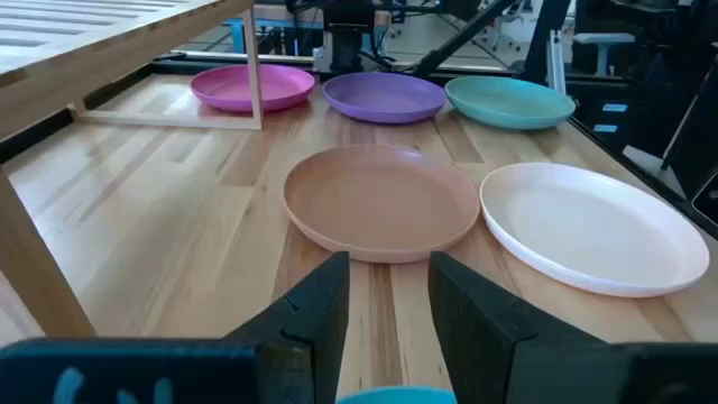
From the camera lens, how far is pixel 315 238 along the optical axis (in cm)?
29.8

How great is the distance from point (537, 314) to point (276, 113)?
1.736 ft

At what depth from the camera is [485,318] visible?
0.070 metres

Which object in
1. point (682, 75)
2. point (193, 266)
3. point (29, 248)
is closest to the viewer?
point (29, 248)

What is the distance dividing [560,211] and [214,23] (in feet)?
1.217

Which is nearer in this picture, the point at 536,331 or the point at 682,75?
the point at 536,331

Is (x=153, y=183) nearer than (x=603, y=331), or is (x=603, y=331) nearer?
(x=603, y=331)

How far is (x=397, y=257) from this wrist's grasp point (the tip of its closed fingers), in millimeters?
181

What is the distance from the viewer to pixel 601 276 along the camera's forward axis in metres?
0.294

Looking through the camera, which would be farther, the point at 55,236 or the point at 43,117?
the point at 55,236

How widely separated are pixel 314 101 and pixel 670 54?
2.185ft

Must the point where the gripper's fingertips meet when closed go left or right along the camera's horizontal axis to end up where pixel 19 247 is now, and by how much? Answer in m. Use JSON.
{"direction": "left", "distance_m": 0.132}

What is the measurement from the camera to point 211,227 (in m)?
0.323

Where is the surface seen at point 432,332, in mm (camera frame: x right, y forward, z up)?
(48, 244, -86)

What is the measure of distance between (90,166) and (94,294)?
207 mm

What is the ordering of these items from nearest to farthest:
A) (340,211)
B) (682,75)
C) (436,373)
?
(436,373), (340,211), (682,75)

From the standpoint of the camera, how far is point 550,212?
0.369 m

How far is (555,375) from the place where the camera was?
0.166ft

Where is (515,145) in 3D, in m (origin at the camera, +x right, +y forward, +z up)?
(0.212, 0.498, 0.082)

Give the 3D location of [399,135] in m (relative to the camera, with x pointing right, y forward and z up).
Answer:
(0.054, 0.508, 0.098)

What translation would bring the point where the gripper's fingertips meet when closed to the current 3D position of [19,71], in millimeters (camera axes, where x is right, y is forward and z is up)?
(-129, 16, 66)

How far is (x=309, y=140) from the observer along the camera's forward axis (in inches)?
18.88

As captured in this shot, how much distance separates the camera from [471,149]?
481 mm

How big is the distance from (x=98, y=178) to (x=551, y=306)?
1.456 feet

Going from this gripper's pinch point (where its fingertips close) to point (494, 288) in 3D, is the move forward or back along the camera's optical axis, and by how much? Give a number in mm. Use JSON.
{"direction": "back", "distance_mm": 30}

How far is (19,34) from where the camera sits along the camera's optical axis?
16.4 centimetres
